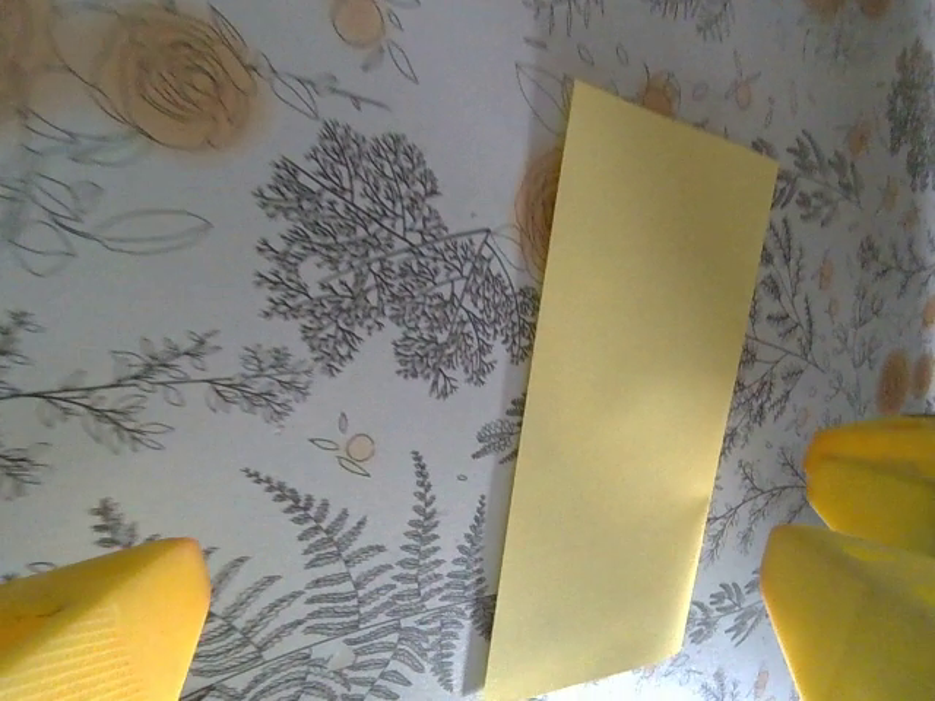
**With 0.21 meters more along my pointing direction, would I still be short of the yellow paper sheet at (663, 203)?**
nope

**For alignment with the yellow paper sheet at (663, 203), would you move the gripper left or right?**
right

